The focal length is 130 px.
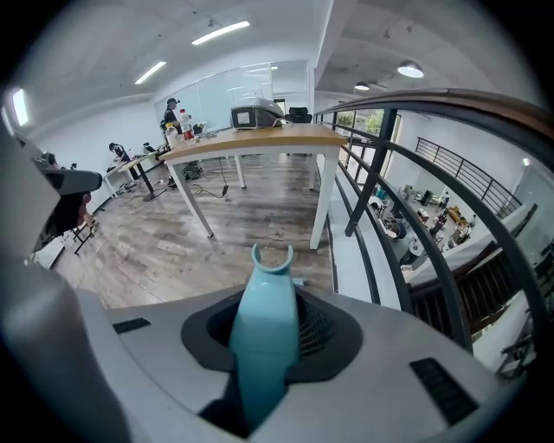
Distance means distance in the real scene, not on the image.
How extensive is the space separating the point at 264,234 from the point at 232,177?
4.659ft

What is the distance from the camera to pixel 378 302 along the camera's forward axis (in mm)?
440

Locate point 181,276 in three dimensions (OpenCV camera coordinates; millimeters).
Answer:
(-726, 433, 846)

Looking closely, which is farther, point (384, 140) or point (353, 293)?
point (353, 293)

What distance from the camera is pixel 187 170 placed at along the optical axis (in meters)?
2.362

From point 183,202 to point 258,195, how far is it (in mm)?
1095

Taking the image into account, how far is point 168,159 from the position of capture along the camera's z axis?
2.044 feet

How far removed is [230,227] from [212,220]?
0.264m

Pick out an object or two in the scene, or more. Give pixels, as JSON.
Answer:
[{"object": "teal handle", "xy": [265, 338]}]

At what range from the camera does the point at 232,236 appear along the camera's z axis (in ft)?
3.685

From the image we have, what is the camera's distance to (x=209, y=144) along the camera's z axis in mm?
533

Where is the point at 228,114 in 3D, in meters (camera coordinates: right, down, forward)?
(-1.362, -3.060, 3.072)

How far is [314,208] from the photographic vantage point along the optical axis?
52.27 inches

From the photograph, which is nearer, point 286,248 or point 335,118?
point 286,248

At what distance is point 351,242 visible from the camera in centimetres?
88.4

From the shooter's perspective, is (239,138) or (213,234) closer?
(239,138)

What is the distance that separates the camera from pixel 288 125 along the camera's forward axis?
0.899m

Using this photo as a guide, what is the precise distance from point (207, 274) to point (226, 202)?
90.8 cm
